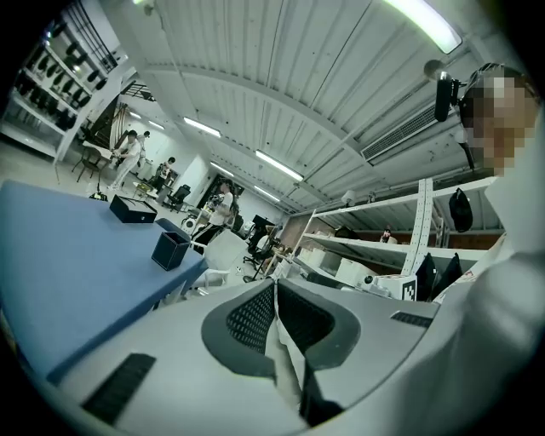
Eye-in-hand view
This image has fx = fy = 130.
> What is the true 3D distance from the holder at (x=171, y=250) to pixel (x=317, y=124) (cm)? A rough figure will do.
About 211 centimeters, straight-line.
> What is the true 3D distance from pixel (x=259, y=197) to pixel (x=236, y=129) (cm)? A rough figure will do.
About 267 centimeters, straight-line.
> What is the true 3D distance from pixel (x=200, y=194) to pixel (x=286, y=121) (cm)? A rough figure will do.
About 419 centimeters, straight-line.
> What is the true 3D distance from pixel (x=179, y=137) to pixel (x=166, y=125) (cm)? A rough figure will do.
About 99 centimeters, straight-line.
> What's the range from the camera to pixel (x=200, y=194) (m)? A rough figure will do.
Close to 4.67 meters.
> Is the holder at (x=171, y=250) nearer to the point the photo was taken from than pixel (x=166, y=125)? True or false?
true
